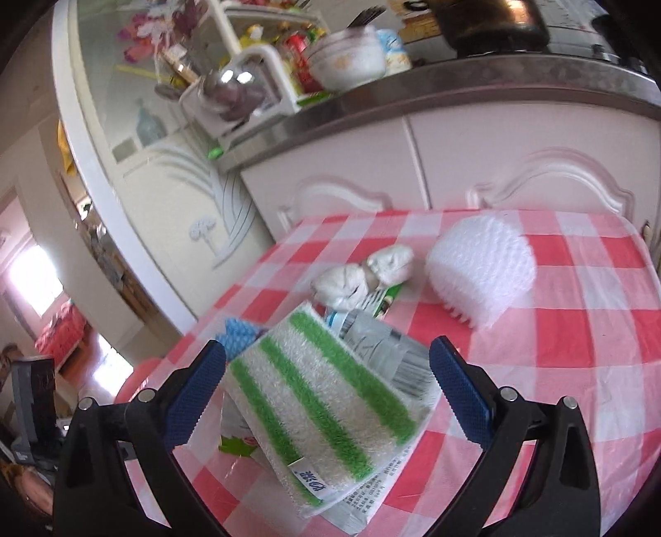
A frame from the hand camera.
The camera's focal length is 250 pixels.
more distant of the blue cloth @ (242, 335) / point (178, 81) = point (178, 81)
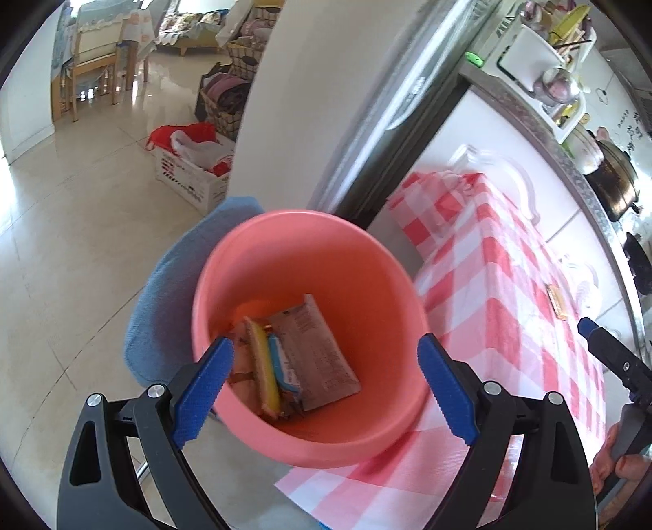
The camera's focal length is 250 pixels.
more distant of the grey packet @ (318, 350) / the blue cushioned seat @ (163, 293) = grey packet
